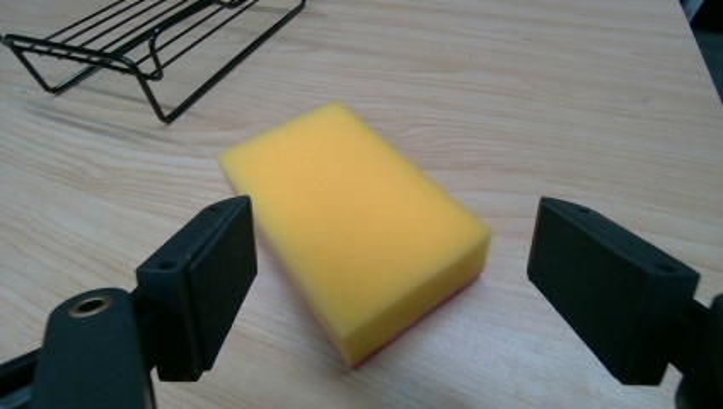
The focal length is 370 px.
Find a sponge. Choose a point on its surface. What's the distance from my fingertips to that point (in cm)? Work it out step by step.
Where the fingertips would meet: at (390, 225), depth ≈ 11.2 cm
Sponge: at (381, 244), depth ≈ 13.4 cm
Forward = object depth − fingertip depth = 13.4 − 11.2 = 2.2 cm
Right of the fingertips ≈ -0.2 cm
Down from the fingertips ≈ 0.8 cm
Distance = √(forward² + right² + down²) = √(2.2² + (-0.2)² + 0.8²) = 2.3 cm
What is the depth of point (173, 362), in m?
0.067
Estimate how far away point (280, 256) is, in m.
0.135
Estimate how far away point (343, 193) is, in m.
0.151
